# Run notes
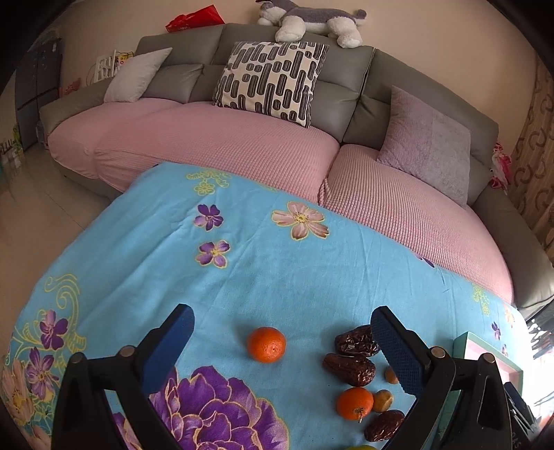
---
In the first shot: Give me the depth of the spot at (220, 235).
I'd estimate 27.1 centimeters.
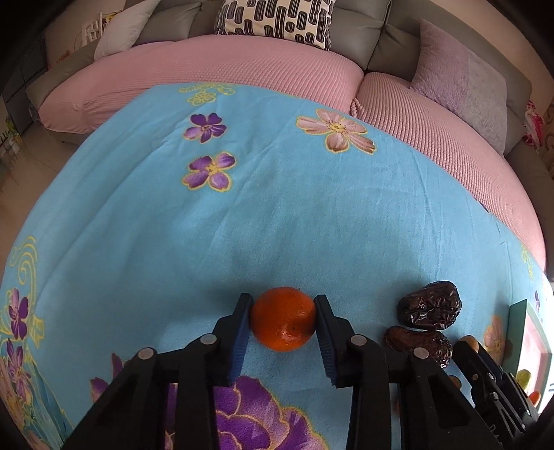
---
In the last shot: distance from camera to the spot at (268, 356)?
About 10.9 centimeters from the camera.
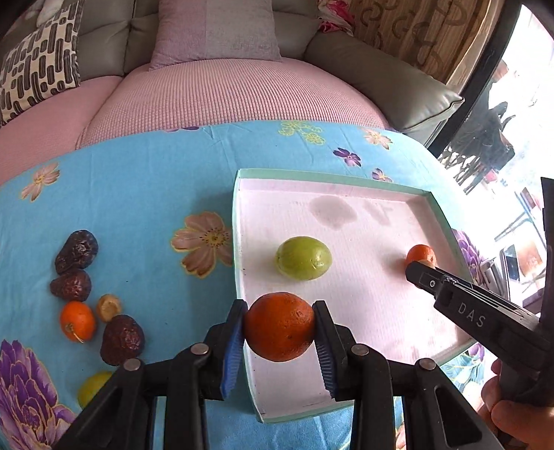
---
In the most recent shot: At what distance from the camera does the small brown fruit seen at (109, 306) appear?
14.2 centimeters, roughly.
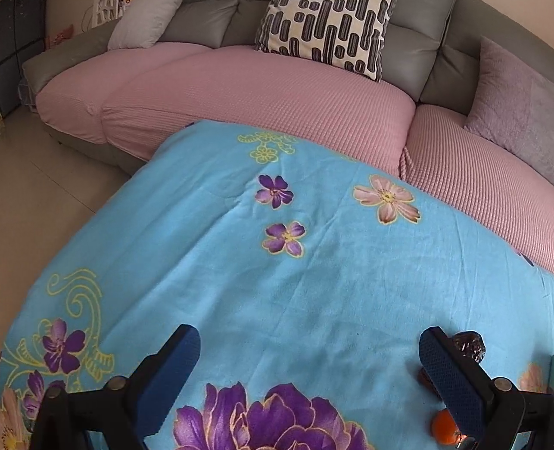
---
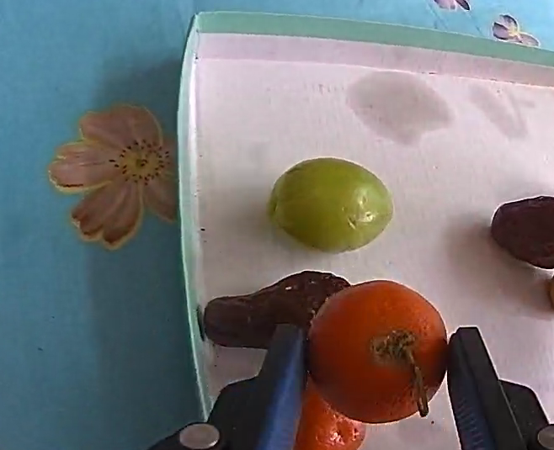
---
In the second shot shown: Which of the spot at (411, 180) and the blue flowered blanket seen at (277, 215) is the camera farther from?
I think the spot at (411, 180).
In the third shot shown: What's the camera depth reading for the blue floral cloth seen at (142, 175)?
24.6 centimeters or so.
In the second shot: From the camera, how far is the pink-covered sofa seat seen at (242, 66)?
Somewhere near 28.4 centimeters.
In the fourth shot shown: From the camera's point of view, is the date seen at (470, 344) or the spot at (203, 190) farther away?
The spot at (203, 190) is the farther one.
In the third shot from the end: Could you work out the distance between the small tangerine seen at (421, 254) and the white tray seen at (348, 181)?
Straight line: 12.4 centimeters.
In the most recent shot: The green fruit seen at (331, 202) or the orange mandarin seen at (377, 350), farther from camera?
My answer is the green fruit.
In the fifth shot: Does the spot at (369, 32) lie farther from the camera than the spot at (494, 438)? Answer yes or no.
Yes
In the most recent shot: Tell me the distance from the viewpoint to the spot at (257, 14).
Estimated at 24.1 centimeters.
